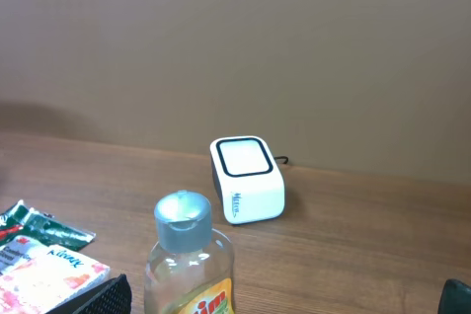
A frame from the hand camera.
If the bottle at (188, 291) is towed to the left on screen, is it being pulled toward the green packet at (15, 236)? yes
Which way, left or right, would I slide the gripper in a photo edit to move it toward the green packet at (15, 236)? left
